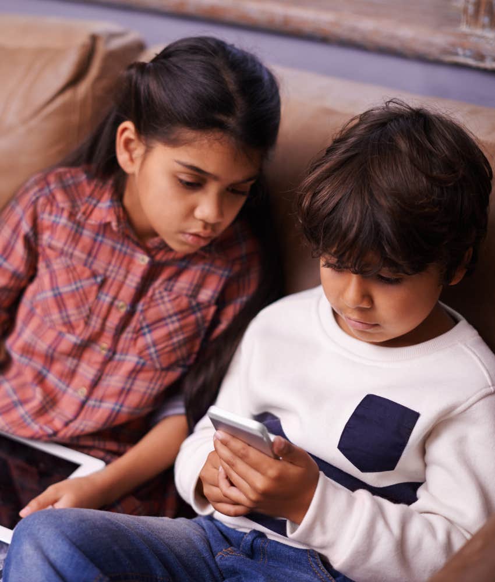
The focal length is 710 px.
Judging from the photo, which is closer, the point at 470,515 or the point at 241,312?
the point at 470,515

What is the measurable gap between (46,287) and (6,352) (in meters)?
0.17

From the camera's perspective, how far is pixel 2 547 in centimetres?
102

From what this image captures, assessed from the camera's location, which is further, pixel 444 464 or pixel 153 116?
pixel 153 116

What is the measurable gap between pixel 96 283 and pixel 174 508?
0.40m

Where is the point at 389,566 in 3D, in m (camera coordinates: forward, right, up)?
(0.83, 0.17, -0.32)

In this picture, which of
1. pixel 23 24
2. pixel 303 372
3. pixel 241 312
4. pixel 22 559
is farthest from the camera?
pixel 23 24

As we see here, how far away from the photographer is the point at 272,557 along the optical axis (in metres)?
0.92

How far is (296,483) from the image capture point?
2.78ft

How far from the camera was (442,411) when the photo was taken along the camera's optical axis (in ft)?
2.85

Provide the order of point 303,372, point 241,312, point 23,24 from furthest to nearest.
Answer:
point 23,24, point 241,312, point 303,372

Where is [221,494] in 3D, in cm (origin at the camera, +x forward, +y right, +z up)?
(94, -4, -27)

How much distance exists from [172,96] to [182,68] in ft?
0.15

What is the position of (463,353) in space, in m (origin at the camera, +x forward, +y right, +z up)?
(0.91, 0.28, -0.08)

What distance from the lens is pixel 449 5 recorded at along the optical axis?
1.34 meters

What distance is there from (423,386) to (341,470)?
16 cm

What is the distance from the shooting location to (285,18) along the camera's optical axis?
1.47 meters

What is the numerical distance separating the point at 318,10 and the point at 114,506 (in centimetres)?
103

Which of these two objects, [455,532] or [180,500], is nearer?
[455,532]

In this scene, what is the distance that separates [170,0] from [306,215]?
96 centimetres

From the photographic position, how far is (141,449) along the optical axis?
116 cm

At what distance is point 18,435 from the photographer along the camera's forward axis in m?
1.21

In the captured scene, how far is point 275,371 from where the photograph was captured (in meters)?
1.02
